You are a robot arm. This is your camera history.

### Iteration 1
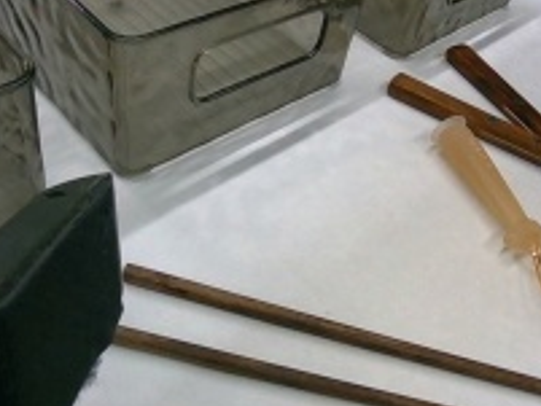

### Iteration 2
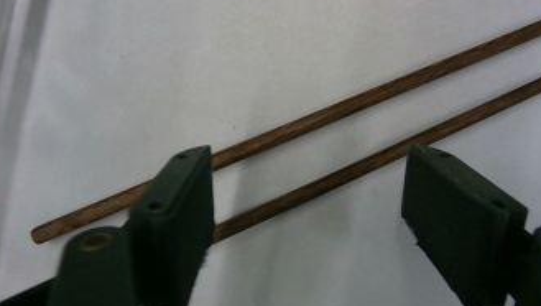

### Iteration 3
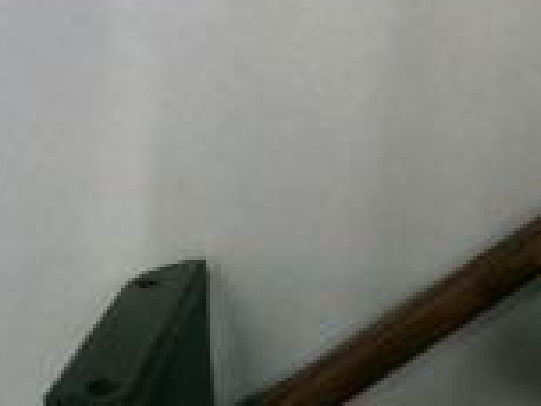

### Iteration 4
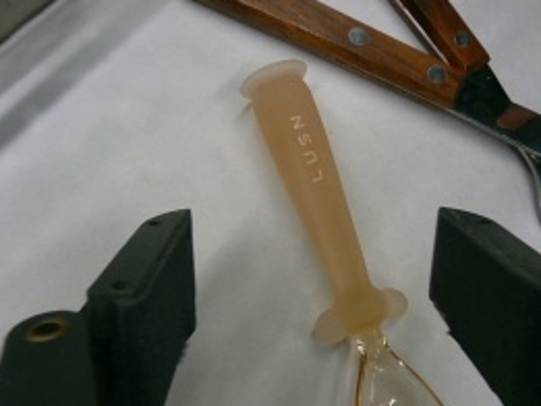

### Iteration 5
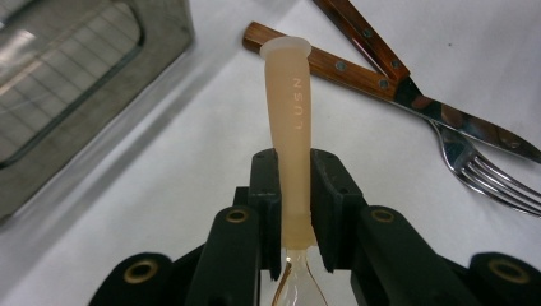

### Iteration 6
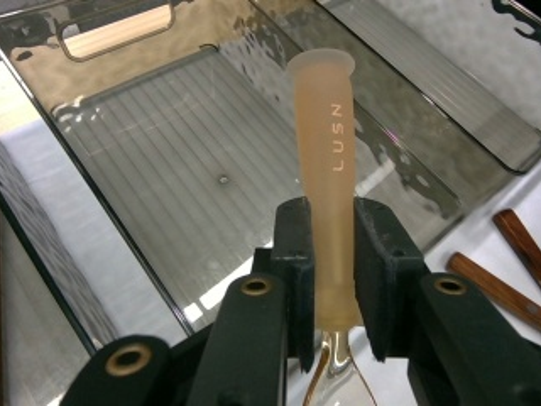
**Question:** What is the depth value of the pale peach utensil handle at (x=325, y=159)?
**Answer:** approximately 8.6 cm

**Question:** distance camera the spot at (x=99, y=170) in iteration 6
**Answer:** approximately 27.3 cm

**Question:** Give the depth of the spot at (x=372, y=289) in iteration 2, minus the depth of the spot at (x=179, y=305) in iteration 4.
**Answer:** 4.5 cm

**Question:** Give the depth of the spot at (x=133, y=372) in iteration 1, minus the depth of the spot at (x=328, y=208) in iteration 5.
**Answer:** 13.7 cm

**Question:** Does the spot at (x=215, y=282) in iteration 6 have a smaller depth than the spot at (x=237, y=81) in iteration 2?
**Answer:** no

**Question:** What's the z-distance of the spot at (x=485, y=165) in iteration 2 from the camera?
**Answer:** approximately 12.8 cm

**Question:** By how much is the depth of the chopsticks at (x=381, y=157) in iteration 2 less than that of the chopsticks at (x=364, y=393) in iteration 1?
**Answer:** 8.4 cm

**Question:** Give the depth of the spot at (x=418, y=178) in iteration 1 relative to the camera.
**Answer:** approximately 29.9 cm

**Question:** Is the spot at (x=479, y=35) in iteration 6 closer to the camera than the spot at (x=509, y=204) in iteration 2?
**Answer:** no

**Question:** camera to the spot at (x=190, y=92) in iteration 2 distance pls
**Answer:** approximately 13.4 cm

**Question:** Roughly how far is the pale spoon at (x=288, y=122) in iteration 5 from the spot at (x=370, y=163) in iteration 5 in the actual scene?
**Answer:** approximately 9.4 cm

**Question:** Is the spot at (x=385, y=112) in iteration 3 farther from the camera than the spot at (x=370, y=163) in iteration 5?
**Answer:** no

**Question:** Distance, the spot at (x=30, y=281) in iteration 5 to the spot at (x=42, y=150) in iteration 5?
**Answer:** approximately 6.2 cm

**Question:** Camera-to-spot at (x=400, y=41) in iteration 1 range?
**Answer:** approximately 36.2 cm

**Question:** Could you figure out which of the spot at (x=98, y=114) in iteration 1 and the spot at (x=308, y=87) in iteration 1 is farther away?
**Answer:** the spot at (x=308, y=87) in iteration 1

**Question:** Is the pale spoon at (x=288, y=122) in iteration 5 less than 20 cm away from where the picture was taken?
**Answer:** yes

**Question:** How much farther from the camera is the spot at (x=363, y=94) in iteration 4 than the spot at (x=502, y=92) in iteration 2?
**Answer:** 2.3 cm

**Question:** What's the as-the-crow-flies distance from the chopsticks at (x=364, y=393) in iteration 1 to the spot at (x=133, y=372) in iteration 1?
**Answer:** approximately 8.3 cm

